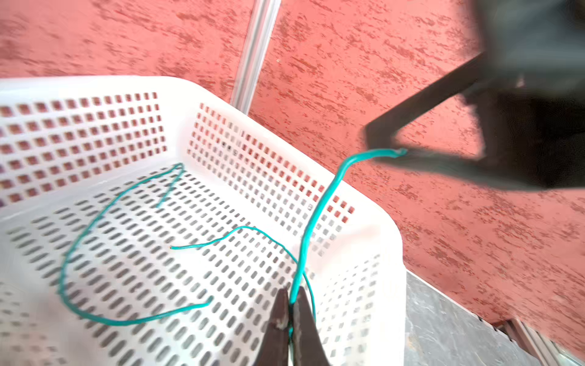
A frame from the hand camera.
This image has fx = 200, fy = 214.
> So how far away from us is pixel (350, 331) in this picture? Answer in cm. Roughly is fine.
16
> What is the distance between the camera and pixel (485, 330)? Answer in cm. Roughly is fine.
36
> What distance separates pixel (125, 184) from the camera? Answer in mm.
267
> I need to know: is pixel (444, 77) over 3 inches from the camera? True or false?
true
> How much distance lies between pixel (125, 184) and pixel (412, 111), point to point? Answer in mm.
322
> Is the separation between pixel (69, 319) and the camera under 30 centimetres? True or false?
true
